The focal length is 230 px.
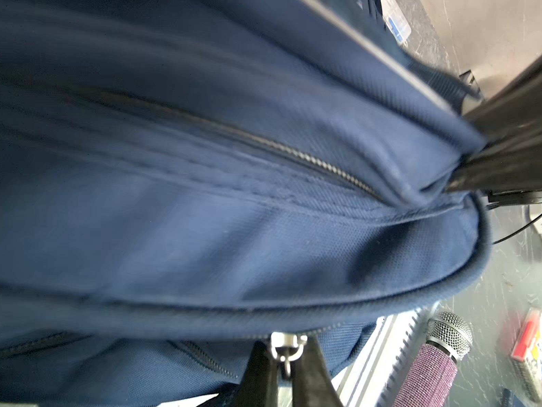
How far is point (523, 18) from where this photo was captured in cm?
38.8

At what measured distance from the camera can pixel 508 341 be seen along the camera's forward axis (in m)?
0.420

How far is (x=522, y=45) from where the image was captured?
41.2 cm

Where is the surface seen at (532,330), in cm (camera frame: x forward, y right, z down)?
(44.0, 52.9, 24.1)

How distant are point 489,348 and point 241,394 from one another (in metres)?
0.544

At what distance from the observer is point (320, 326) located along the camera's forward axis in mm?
83

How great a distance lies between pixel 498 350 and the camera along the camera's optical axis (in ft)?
1.318

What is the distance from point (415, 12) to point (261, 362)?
59.0cm

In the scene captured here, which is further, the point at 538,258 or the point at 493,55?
the point at 538,258

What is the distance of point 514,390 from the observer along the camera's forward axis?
1.324ft

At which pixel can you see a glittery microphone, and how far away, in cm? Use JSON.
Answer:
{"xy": [432, 368], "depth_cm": 26.6}

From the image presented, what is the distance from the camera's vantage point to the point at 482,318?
390 mm

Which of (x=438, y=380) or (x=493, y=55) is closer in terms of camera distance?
(x=438, y=380)

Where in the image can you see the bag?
[208,218]

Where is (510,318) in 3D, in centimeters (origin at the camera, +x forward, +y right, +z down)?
(43.4, 47.7, 21.4)

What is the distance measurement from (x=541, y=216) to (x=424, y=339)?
515 millimetres

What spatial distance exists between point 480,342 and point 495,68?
52.2 cm

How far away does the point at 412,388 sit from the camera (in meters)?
0.258
